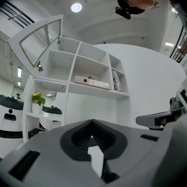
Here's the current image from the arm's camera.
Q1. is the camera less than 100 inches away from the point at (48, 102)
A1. no

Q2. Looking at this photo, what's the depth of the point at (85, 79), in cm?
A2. 42.1 centimetres

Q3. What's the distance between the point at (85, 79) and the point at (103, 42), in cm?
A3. 477.4 centimetres

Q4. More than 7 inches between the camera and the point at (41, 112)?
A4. yes

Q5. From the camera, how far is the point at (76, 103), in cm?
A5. 119.0 centimetres

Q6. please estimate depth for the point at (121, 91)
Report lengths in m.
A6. 0.589 metres

